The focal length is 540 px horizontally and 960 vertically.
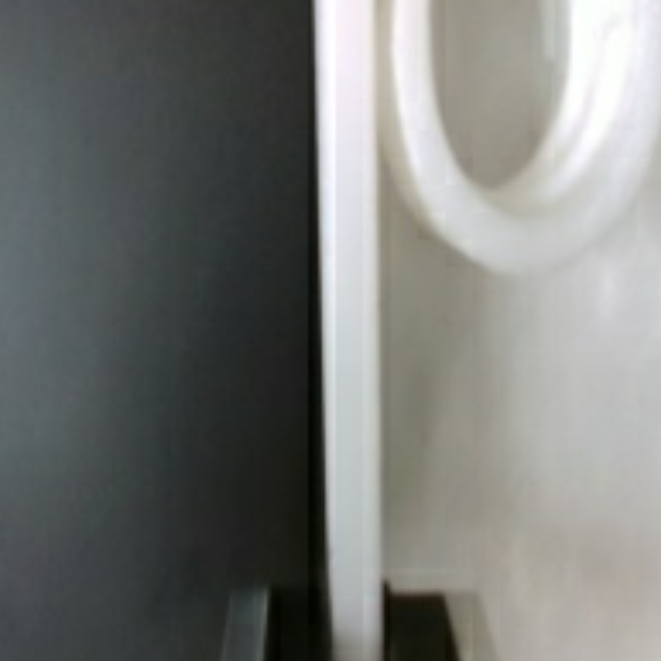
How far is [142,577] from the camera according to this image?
11.3 cm

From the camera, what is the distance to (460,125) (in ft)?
0.27

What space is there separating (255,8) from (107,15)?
0.03 meters

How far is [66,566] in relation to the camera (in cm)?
11.3

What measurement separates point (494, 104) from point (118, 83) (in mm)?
70

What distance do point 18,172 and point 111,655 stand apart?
0.195 ft

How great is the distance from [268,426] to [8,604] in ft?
0.20

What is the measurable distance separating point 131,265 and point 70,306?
0.01 meters

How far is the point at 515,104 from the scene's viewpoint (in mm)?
81

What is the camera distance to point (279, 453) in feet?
0.36

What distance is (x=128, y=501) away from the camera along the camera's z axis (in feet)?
0.37

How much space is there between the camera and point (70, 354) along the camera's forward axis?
4.31 inches

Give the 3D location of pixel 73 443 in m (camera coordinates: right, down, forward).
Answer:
(-0.053, 0.013, 0.111)

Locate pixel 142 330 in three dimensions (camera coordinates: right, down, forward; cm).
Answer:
(-3.8, 0.0, 10.9)

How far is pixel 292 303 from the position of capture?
10.8 centimetres

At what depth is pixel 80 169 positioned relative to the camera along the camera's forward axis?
106 millimetres

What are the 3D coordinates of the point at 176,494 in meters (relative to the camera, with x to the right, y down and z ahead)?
(-0.032, 0.019, 0.112)

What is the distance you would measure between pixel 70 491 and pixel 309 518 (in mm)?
50
